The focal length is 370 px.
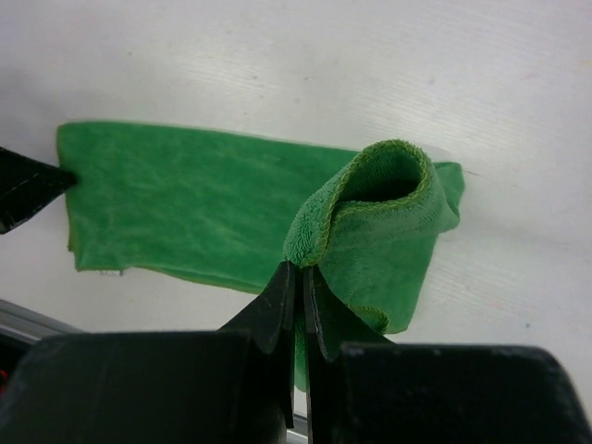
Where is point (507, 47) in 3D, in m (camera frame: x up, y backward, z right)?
(0.138, -0.276, 0.156)

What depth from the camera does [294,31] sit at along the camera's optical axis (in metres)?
0.298

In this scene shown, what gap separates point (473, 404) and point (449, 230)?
29.8cm

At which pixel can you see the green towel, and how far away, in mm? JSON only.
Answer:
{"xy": [231, 199], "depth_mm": 326}

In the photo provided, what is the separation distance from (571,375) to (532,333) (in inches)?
2.03

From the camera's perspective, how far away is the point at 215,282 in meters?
0.347

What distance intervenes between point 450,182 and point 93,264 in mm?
347

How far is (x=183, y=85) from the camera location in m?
0.321

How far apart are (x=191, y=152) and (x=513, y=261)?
296mm

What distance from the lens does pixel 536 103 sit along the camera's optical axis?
0.280m

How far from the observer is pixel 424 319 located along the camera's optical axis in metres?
0.328

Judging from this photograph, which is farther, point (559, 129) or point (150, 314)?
point (150, 314)

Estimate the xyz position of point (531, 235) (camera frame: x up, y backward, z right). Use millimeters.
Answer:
(-6, -299, 189)

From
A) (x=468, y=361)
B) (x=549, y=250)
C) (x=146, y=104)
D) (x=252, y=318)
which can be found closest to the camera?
(x=468, y=361)

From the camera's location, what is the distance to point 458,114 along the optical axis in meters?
0.290

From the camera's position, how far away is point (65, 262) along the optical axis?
37.6 centimetres

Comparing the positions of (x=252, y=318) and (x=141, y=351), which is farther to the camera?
(x=252, y=318)

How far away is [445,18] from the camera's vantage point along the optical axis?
27.9cm
